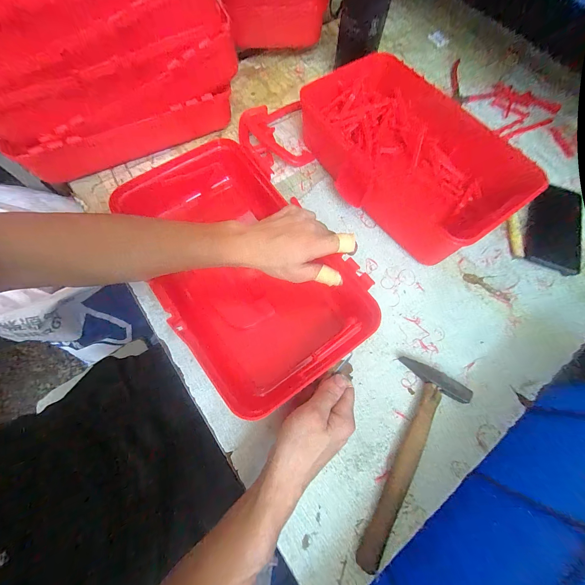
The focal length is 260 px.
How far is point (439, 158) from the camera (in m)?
0.383
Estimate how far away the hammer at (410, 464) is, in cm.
30.9
